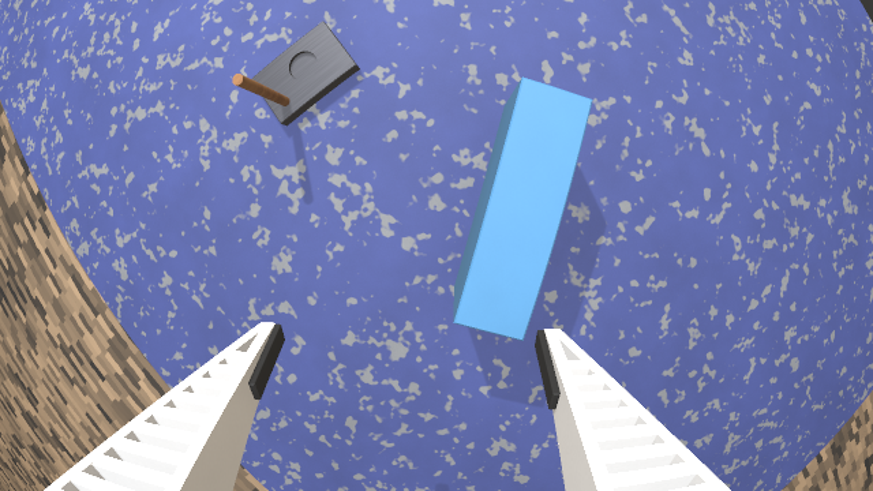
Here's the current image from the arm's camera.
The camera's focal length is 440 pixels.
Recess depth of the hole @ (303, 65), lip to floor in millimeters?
3
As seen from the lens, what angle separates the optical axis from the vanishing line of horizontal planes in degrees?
82
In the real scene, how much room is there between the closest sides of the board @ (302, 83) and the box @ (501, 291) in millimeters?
96
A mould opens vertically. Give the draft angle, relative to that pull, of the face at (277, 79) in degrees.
90
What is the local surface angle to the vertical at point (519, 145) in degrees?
90
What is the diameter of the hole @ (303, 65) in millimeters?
20
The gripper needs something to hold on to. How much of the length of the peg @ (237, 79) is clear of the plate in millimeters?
66
